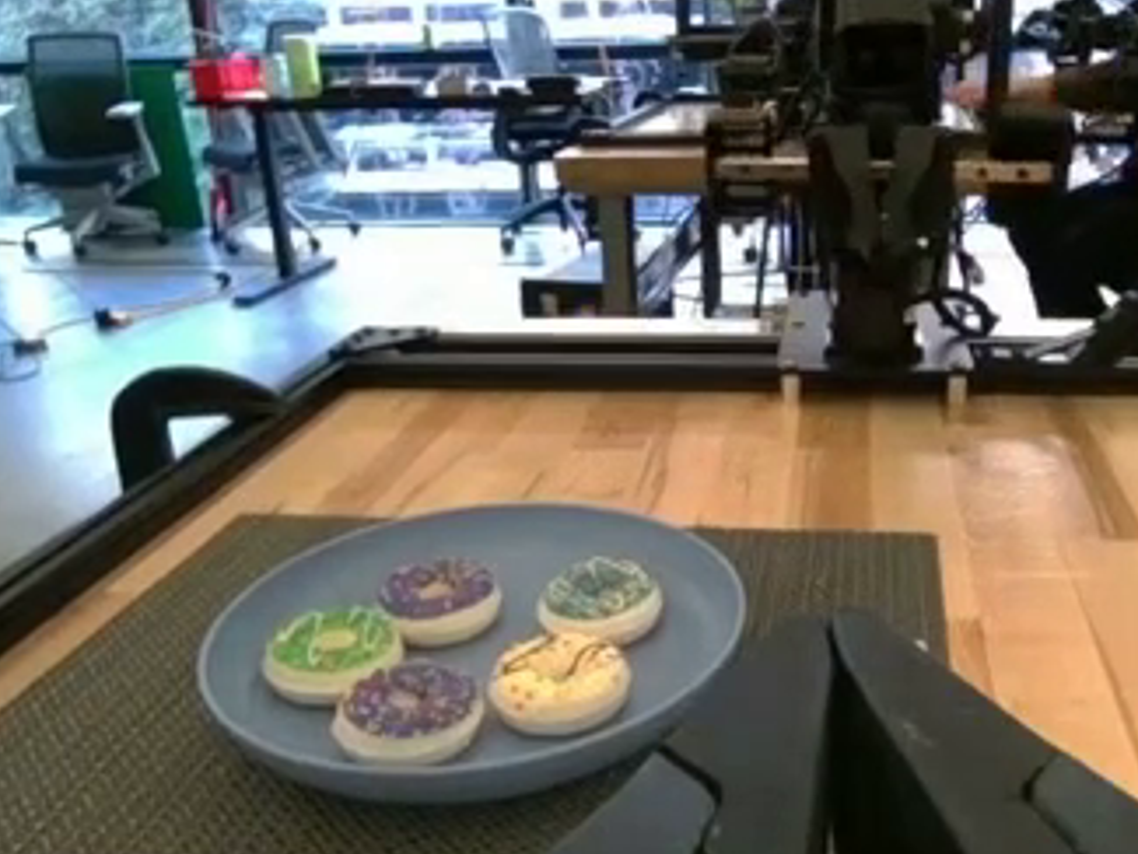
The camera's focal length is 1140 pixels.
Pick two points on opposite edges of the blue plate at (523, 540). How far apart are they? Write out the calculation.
True span ≈ 19.1 cm
Edge pixels: (206, 699), (745, 609)
Apparent span = √((745 - 206)² + (699 - 609)²) = 546 px
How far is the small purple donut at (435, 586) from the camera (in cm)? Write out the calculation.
True span ≈ 4.6 cm
Edge pixels: (383, 589), (495, 589)
Apparent span = 495 - 383 = 112 px
Distance from the camera = focal length · true span / apparent span = 1140 · 4.6 / 112 = 46.8 cm
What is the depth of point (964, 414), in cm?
70.9
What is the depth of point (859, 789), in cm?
8.7
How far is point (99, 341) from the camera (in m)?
3.883
